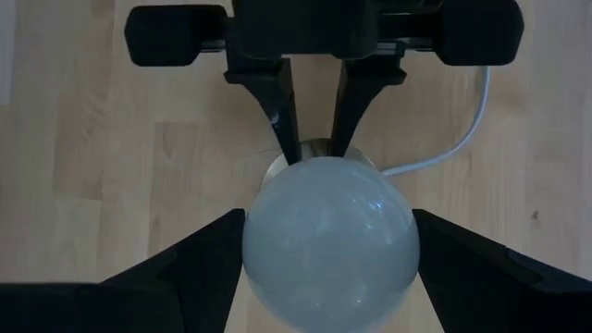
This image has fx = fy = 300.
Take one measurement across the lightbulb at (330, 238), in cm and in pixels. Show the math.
Real size ≈ 5.5 cm
Endpoints: (264, 305), (388, 181)
Size in pixels = √((388 − 264)² + (305 − 181)²) = 175 px
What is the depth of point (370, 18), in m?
0.090
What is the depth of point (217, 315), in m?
0.080
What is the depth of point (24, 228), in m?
0.253
